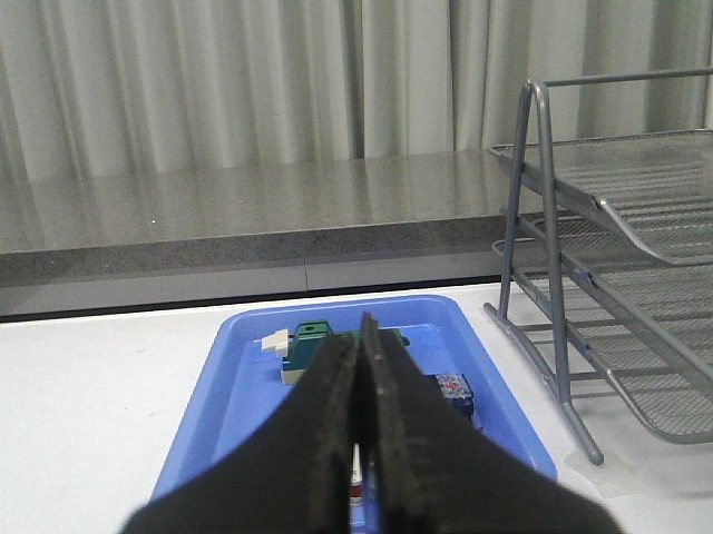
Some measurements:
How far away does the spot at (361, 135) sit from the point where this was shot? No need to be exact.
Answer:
Approx. 1.3 m.
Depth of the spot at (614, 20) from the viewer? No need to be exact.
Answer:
Approx. 1.3 m.
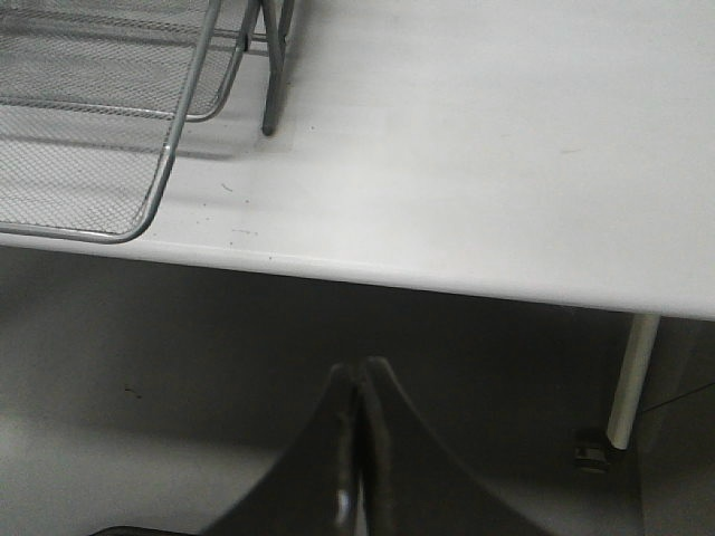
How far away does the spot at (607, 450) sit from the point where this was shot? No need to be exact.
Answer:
Approx. 1.0 m.
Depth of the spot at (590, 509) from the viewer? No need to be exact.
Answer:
Approx. 1.0 m.
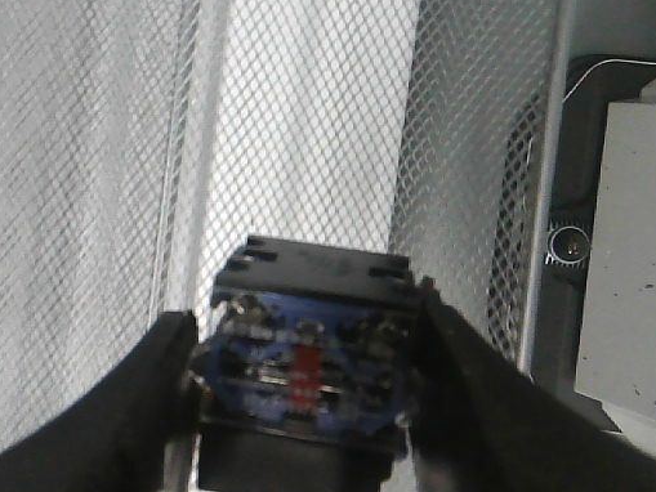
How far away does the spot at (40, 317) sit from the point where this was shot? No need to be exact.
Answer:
Approx. 0.3 m.
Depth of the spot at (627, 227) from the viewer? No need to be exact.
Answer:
Approx. 0.8 m.
